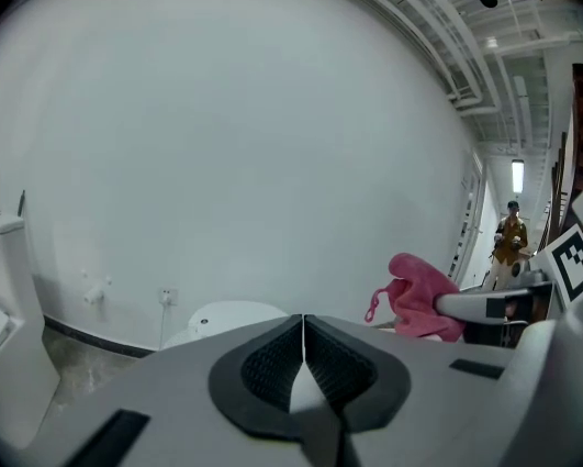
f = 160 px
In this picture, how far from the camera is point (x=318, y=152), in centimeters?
68.4 centimeters
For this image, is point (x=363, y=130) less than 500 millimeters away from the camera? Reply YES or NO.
NO
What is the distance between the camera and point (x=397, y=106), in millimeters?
790 millimeters
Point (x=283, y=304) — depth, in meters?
0.767 meters
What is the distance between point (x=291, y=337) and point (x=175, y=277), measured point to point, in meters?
0.692 meters
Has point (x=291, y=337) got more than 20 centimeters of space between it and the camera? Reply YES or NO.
NO
